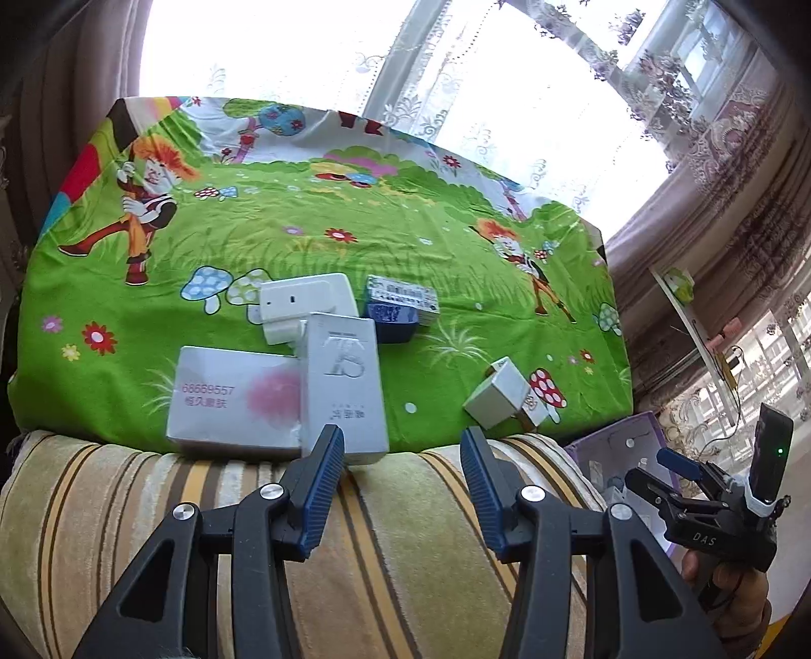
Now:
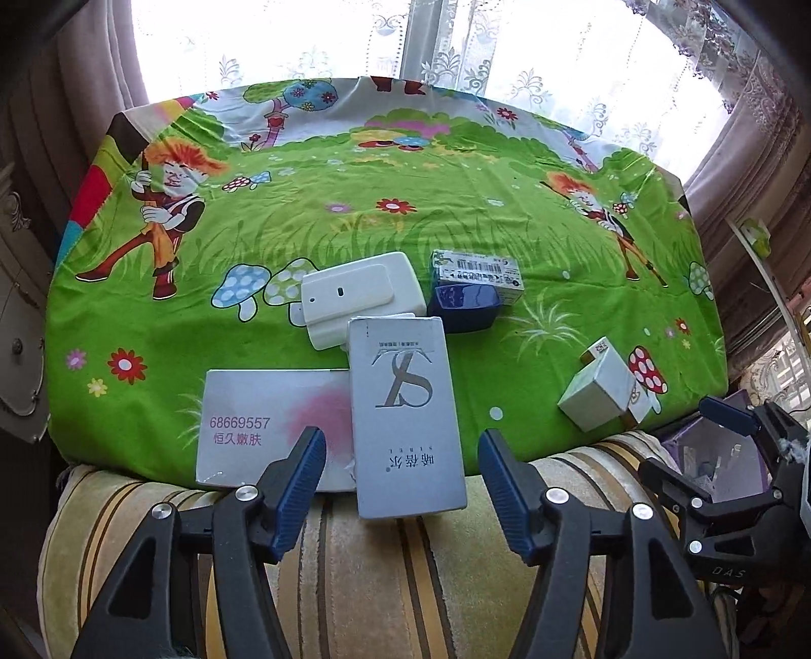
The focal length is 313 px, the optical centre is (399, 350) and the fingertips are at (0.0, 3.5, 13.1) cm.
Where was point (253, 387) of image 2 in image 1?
[221, 362]
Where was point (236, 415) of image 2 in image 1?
[206, 383]
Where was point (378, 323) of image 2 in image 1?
[329, 318]
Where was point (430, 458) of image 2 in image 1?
[361, 413]
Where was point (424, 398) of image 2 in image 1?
[359, 372]
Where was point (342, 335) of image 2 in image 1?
[291, 333]
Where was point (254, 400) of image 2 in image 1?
[222, 372]
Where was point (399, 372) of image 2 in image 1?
[342, 353]
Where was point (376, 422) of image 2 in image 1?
[322, 388]
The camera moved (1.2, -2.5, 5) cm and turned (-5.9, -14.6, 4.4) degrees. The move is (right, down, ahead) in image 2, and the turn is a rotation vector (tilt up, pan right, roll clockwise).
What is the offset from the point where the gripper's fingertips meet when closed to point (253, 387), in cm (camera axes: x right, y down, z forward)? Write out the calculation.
Match in image 1: (221, 362)
Lens distortion: too large to triangulate
Estimated depth ~ 15.5 cm
Right of the camera ~ -7.9 cm
Down from the camera ~ 2.0 cm
From the fingertips = (right, down, depth) - fingertips = (-7.9, 2.0, 15.5) - (0.0, 3.5, 13.1) = (-7.9, -1.5, 2.4) cm
Would the fingertips close on that exact spot? no
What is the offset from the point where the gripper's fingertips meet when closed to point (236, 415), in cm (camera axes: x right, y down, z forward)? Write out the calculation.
Match in image 1: (206, 383)
Lens distortion: too large to triangulate
Estimated depth ~ 14.7 cm
Right of the camera ~ -8.6 cm
Down from the camera ~ 3.4 cm
From the fingertips = (right, down, depth) - fingertips = (-8.6, 3.4, 14.7) - (0.0, 3.5, 13.1) = (-8.6, -0.1, 1.6) cm
Would the fingertips close on that exact spot? no
